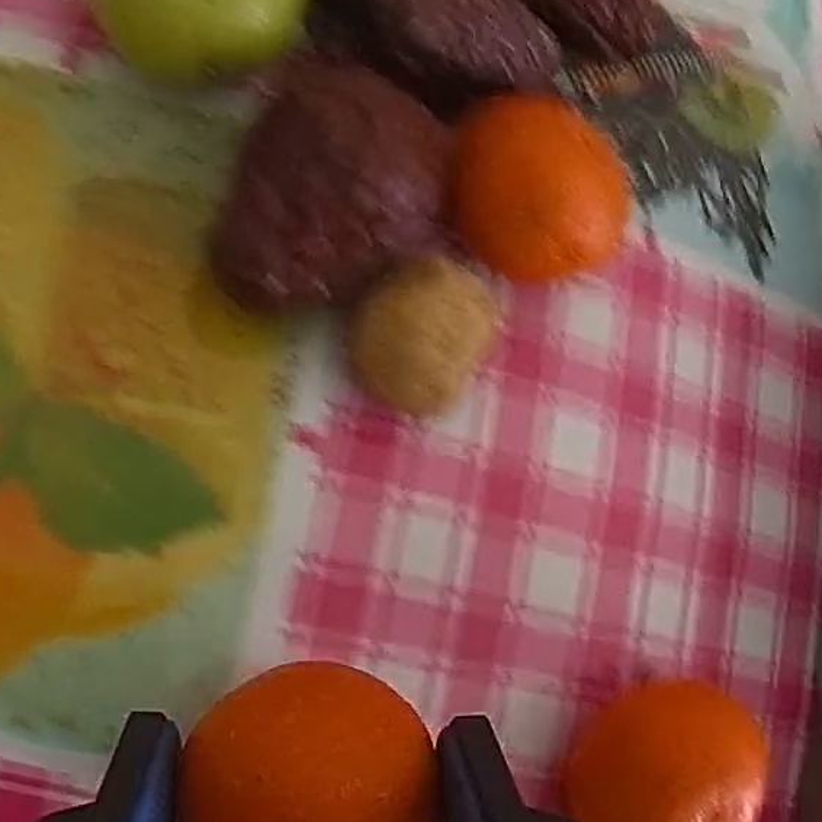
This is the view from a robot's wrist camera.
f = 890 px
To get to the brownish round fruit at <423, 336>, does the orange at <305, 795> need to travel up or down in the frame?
up

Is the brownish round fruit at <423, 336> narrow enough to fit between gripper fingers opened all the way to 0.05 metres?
yes

